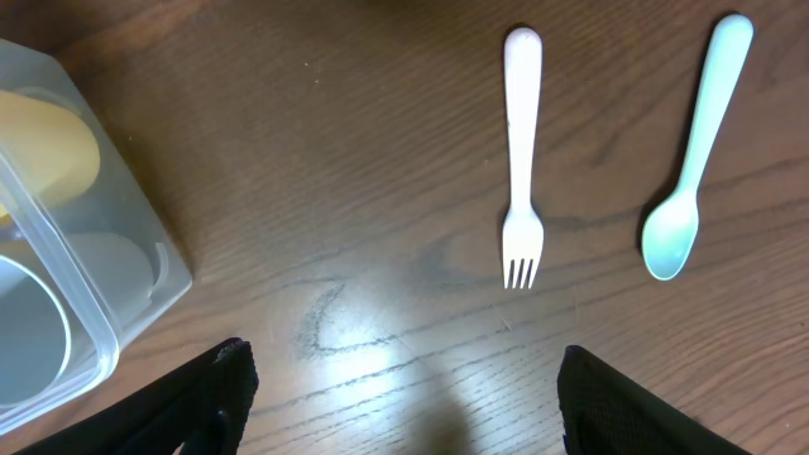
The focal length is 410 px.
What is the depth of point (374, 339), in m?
0.278
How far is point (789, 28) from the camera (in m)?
0.240
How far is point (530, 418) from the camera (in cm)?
29.1
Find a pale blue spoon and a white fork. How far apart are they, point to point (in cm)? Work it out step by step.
Pale blue spoon: at (694, 159), depth ≈ 24.6 cm
White fork: at (521, 164), depth ≈ 25.2 cm
Gap in the image plane ≈ 10.4 cm
Depth gap = 25.2 - 24.6 = 0.6 cm
Straight-line distance = √(gap in the image plane² + depth gap²) = √(10.4² + 0.6²) = 10.4 cm
